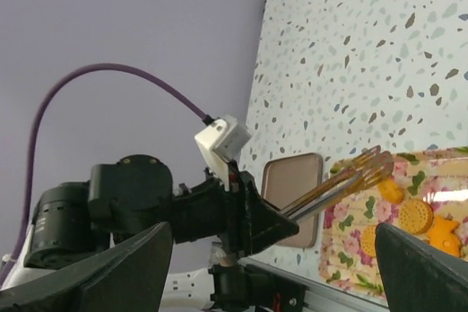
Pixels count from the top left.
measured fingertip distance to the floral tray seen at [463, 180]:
39 centimetres
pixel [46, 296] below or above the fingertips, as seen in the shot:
below
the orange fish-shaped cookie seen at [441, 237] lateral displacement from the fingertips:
right 21 centimetres
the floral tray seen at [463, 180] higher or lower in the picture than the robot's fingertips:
higher
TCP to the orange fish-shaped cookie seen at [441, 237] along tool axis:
15 centimetres
